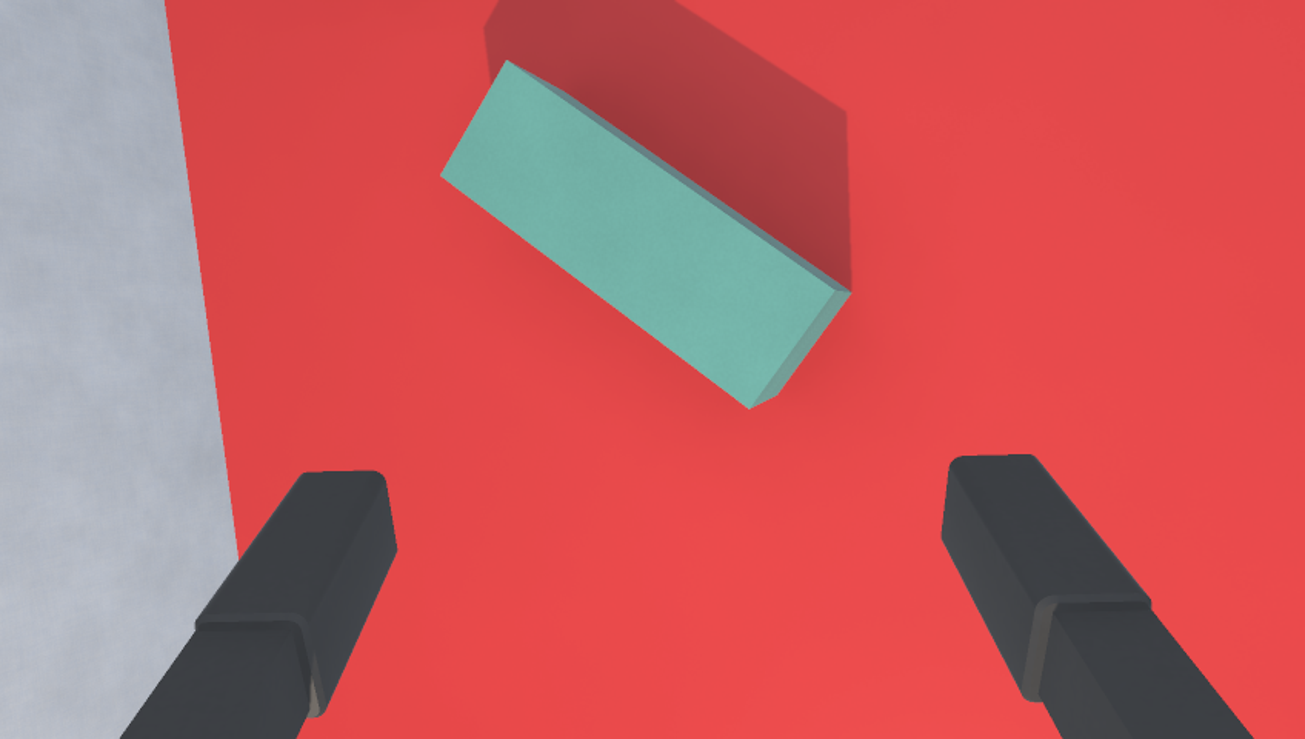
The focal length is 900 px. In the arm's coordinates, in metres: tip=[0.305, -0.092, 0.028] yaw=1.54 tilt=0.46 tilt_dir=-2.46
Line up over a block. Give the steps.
Block: at (644, 236)
Spot straight below the gripper: (816, 402)
Error right in the image: about -0.032 m
Error up in the image: about 0.040 m
Image right, in the arm's axes = (cos(yaw), sin(yaw)) = (cos(1.54), sin(1.54)) = (0.031, 1.000)
Image up, in the arm's axes = (-sin(yaw), cos(yaw)) = (-1.000, 0.031)
Move = error right * image right + error up * image up = -0.032 * (0.031, 1.000) + 0.040 * (-1.000, 0.031) = (-0.041, -0.031) m
Target = tip + move = (0.305, -0.092) + (-0.041, -0.031) = (0.264, -0.123) m
Distance to move = sqrt((-0.041)^2 + (-0.031)^2) = 0.051 m
Already lined up (within 0.02 m)? 0.051 >= 0.02, so no
